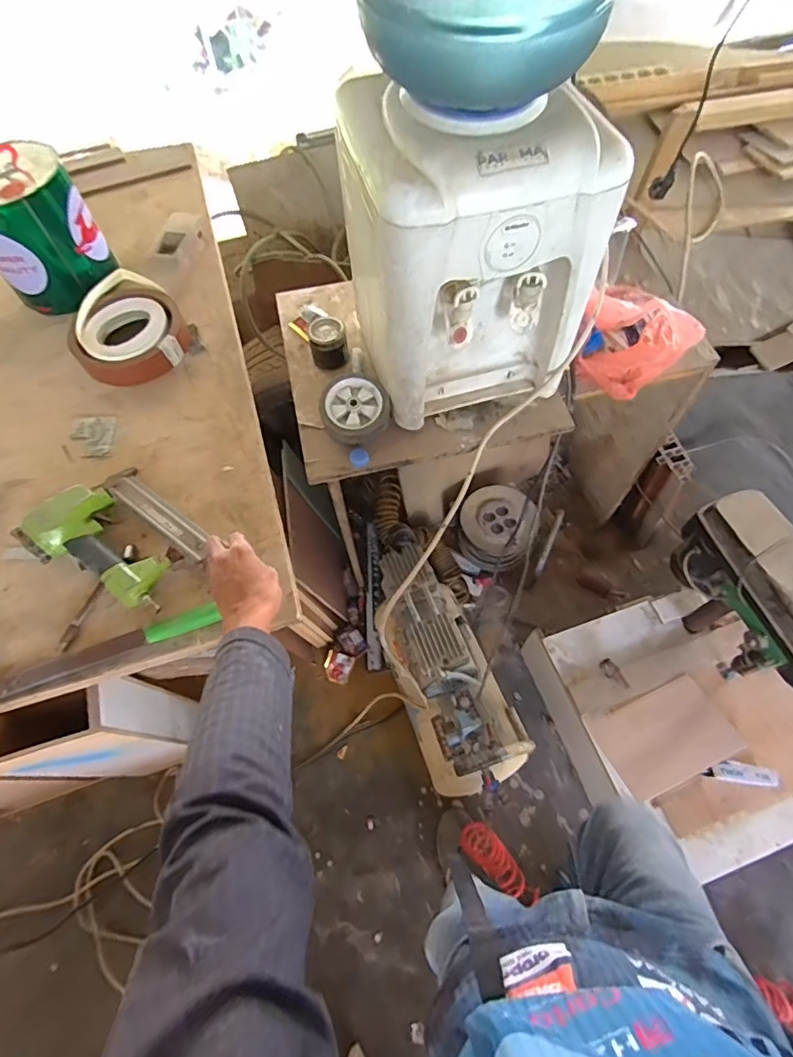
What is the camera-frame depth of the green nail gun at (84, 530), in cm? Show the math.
Opposite edges: (40, 504), (155, 605)
Physical span across the view: about 20.3 cm
Span in the image = sqrt((155 - 40)^2 + (605 - 504)^2) = 153 px
Focal length: about 510 px
Distance from the camera = focal length * physical span / span in the image = 510 * 20.3 / 153 = 67.7 cm
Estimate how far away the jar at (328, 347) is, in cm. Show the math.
Opposite edges: (328, 316), (328, 371)
Physical span across the view: about 10.1 cm
Span in the image = 371 - 316 = 55 px
Distance from the camera = focal length * physical span / span in the image = 510 * 10.1 / 55 = 93.7 cm
